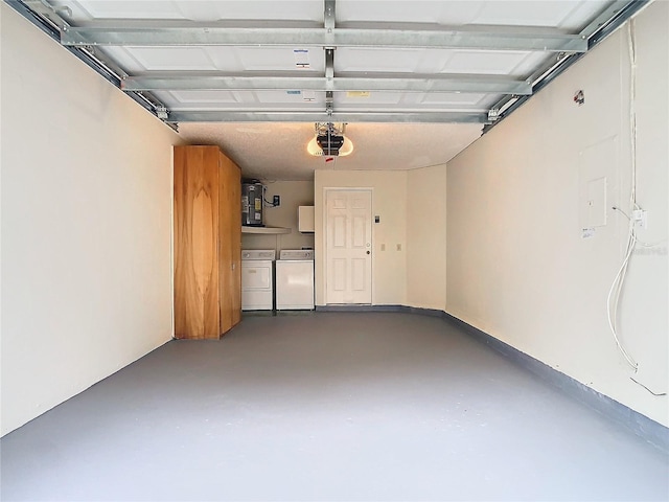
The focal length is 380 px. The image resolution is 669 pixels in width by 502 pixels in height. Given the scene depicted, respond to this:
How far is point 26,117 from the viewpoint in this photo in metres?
2.15

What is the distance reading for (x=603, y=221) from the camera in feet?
7.67

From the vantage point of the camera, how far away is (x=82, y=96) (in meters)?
2.65

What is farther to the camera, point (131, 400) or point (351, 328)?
point (351, 328)

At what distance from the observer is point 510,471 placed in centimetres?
171

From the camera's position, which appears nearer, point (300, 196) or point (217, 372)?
point (217, 372)

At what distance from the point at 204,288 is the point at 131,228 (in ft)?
3.88

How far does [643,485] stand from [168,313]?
4069mm

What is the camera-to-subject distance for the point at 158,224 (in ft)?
12.8

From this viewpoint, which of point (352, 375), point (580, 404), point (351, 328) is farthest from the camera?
point (351, 328)

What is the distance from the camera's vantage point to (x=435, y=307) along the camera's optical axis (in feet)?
19.5

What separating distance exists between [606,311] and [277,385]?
2244 millimetres

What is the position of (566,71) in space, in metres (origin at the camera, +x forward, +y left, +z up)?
(2.69, -1.65, 1.28)

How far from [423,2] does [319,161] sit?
12.0 ft

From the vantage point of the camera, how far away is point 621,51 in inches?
85.7

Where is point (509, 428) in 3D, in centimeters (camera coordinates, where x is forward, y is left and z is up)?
(213, -99, -100)

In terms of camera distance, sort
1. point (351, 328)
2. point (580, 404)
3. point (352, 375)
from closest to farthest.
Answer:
1. point (580, 404)
2. point (352, 375)
3. point (351, 328)

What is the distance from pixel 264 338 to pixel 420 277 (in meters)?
2.88

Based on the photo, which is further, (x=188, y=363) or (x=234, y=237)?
(x=234, y=237)

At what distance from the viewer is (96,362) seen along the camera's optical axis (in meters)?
2.81

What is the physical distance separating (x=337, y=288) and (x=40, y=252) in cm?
464

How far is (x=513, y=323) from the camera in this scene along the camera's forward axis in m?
3.53

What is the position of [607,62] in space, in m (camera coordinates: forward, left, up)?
(2.29, -1.66, 1.14)
